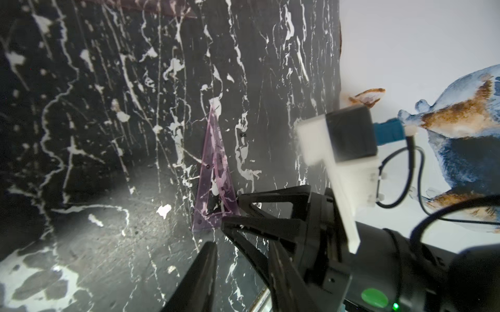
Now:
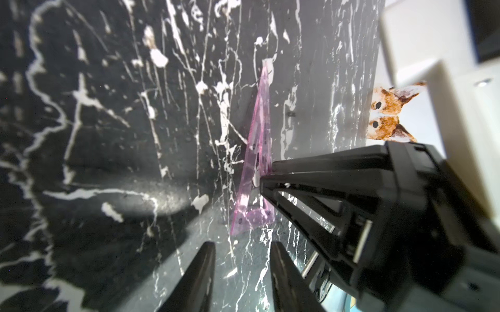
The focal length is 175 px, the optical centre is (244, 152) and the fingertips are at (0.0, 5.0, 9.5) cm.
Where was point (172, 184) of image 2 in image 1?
[139, 198]
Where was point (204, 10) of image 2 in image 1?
[155, 78]
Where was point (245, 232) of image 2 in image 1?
[208, 232]
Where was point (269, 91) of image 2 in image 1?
[218, 121]
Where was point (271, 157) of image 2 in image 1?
[227, 170]
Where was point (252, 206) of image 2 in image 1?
[213, 211]
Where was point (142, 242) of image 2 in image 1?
[119, 240]
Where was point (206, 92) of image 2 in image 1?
[161, 131]
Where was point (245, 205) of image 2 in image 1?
[205, 210]
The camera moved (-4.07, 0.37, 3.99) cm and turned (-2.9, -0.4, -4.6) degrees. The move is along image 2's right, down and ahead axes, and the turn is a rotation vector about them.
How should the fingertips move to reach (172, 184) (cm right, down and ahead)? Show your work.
Match in image 1: (139, 198)
Lens distortion: small
With the camera's turn undone = (139, 198) rotated by (2.9, 0.4, 4.6) degrees = (139, 180)
Shift in x = 139 - 172 = -33 px
Pixels from centre = 139 - 244 = -105 px
Depth = (focal length * move right - pixels from centre * move ahead) / shift = (175 * (-4.07) - (-105) * 3.99) / (-33) = (-712.25 - (-418.95)) / (-33) = -293.3 / (-33) = 8.9 cm
Right of the camera = (x - centre x) * depth / focal length = (172 - 244) * 8.9 / 175 = -3.7 cm
Down from the camera = (y - centre y) * depth / focal length = (184 - 152) * 8.9 / 175 = 1.6 cm
Offset = (right, down, depth) - fingertips = (-3.7, 1.6, 8.9) - (0.0, 5.0, 9.5) = (-3.7, -3.4, -0.6) cm
Would closing now pinch that exact spot? no
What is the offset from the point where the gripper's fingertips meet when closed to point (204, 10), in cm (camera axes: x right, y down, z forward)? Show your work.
Match in image 1: (155, 78)
Lens distortion: small
With the camera's turn undone = (155, 78) rotated by (2.9, 0.4, 4.6) degrees = (161, 61)
Shift in y = 61 - 10 = 51 px
Pixels from centre = 61 - 152 = -91 px
Depth = (focal length * move down - pixels from centre * move ahead) / shift = (175 * 0.37 - (-91) * 3.99) / 51 = (64.75 - (-363.09)) / 51 = 427.84 / 51 = 8.4 cm
Right of the camera ≈ -1.9 cm
Down from the camera ≈ -6.4 cm
Offset = (right, down, depth) - fingertips = (-1.9, -6.4, 8.4) - (0.0, 5.0, 9.5) = (-1.9, -11.4, -1.1) cm
Would closing now pinch that exact spot? no
